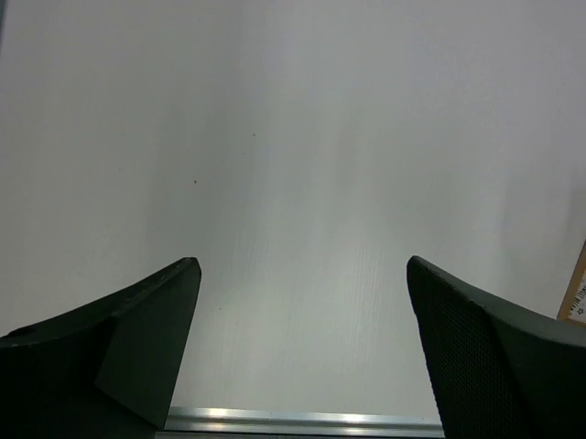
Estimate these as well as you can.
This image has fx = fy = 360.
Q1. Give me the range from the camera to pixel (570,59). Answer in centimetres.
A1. 50.1 cm

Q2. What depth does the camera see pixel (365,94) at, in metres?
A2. 0.449 m

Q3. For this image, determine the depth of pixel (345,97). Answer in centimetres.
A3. 44.4 cm

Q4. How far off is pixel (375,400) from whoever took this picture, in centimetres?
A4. 45.1 cm

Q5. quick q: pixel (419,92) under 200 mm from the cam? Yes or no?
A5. no

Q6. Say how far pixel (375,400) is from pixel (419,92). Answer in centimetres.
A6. 39.9 cm

